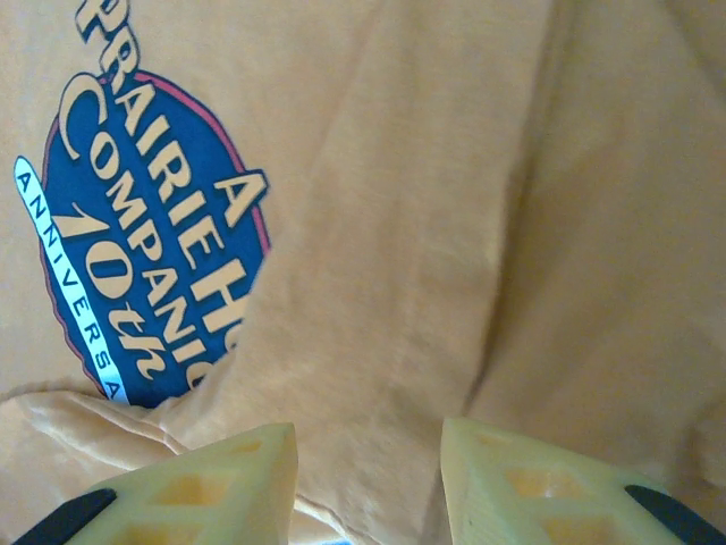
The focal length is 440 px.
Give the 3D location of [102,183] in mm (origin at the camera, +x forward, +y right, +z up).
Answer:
(197, -118, 40)

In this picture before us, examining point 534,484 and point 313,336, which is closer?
point 534,484

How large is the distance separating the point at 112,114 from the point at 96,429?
16.3 cm

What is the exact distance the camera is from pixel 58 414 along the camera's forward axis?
25.6 centimetres

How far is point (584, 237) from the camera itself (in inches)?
4.09

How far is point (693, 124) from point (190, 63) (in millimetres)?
152

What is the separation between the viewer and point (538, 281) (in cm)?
11.1

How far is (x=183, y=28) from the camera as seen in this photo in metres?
0.15

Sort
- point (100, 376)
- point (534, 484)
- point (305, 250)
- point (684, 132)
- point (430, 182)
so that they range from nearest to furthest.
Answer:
point (534, 484) < point (684, 132) < point (430, 182) < point (305, 250) < point (100, 376)

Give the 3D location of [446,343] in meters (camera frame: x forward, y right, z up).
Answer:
(0.125, 0.023, -0.020)

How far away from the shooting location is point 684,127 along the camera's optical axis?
0.296 ft

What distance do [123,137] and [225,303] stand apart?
84 mm

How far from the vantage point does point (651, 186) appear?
0.312 feet

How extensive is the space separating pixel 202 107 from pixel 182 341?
0.316 ft

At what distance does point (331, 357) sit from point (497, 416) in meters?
0.05

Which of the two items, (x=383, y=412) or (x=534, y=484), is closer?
(x=534, y=484)

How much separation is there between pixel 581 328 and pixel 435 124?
6.4cm

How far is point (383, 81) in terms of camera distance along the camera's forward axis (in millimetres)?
121

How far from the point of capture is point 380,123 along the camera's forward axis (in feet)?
0.41

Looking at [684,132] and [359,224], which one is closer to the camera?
[684,132]

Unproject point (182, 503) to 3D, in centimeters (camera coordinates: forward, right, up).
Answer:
(6.7, -2.8, -3.5)

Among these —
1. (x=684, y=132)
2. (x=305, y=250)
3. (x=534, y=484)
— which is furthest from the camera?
(x=305, y=250)

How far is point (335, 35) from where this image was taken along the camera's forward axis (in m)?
0.13
